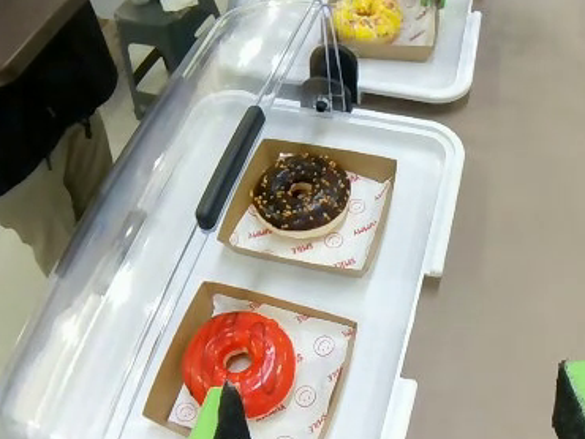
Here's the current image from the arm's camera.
camera depth of the spot at x=293, y=340 (centimetres) = 47.3
far object the spot at x=402, y=333 vs the spot at x=94, y=354 = spot at x=402, y=333
the spot at x=424, y=213 z distance from camera (centimetres) = 54.1
